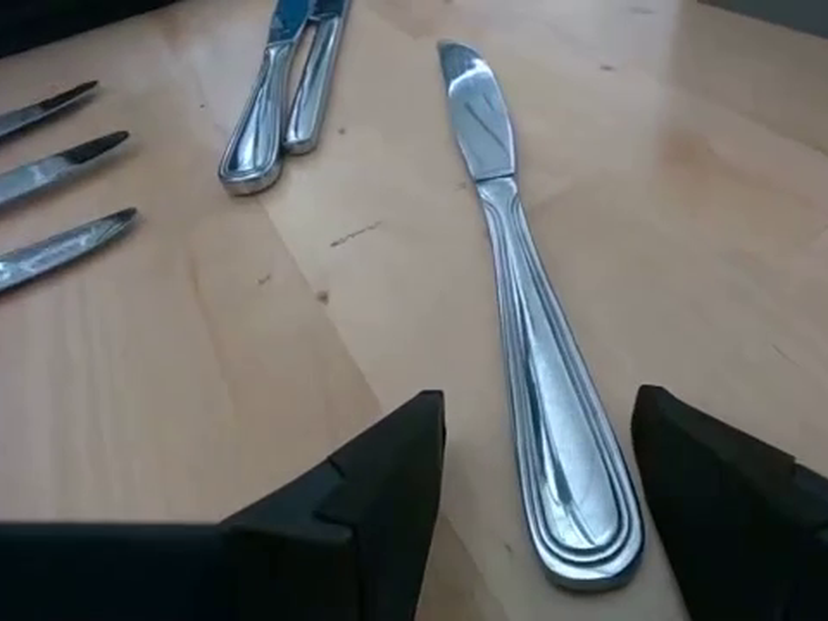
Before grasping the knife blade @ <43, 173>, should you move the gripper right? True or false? False.
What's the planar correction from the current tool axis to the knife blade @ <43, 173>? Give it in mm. Go 167 mm to the left and 34 mm up.
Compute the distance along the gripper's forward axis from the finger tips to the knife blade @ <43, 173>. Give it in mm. 101 mm or so.
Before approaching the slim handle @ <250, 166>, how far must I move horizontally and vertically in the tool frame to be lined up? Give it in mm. The sideways and vertical offset from the gripper's axis to the slim handle @ <250, 166> is 89 mm to the left and 37 mm up.
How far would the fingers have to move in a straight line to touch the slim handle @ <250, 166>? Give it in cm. I estimate 13 cm.
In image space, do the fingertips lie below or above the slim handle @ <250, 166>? The fingertips appear below the slim handle @ <250, 166> in the photo.
